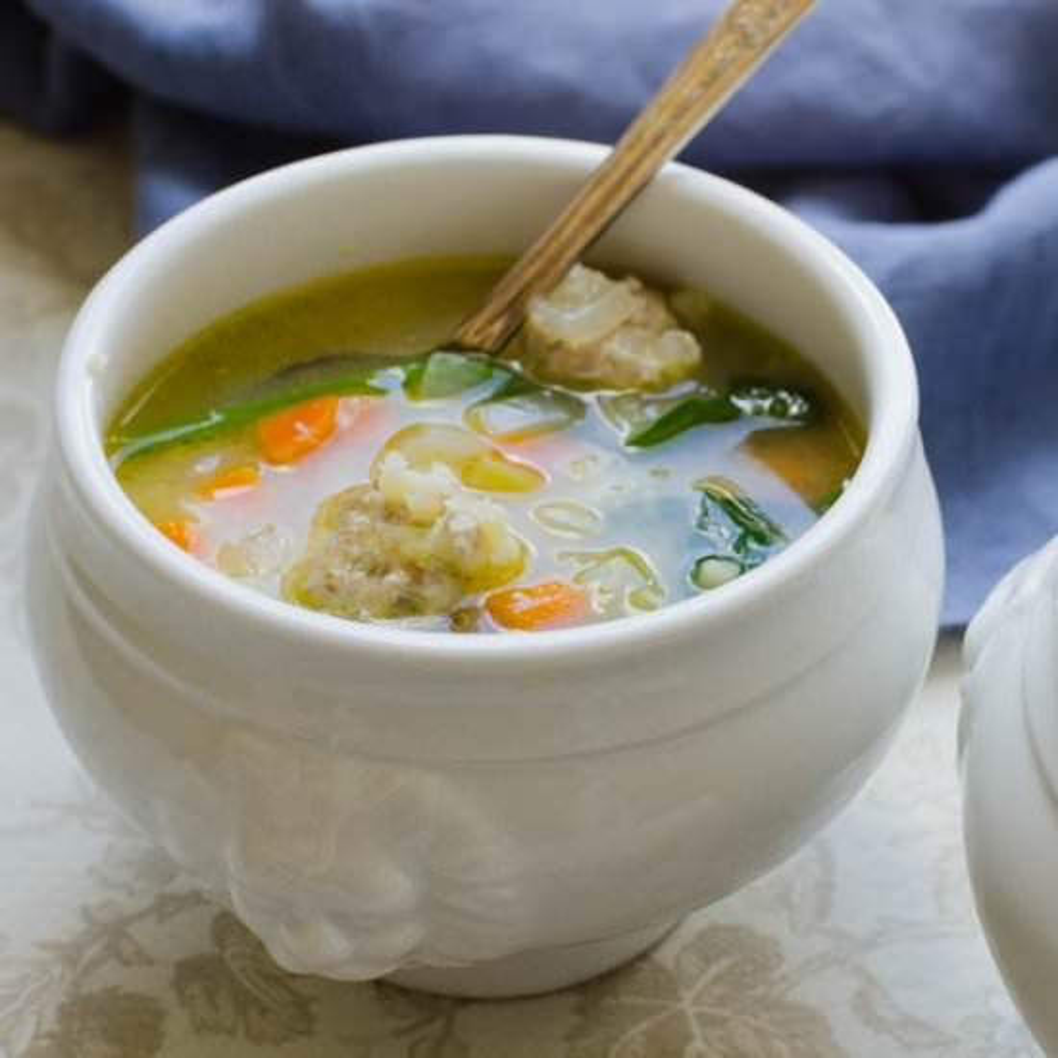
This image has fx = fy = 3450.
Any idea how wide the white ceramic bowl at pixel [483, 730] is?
4.6 inches
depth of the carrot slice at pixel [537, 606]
18.3 inches
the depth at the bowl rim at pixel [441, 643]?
16.9 inches
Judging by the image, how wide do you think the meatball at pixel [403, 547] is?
1.2 inches
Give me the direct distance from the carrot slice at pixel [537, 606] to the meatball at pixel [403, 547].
0.8 inches
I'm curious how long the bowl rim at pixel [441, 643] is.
4.5 inches
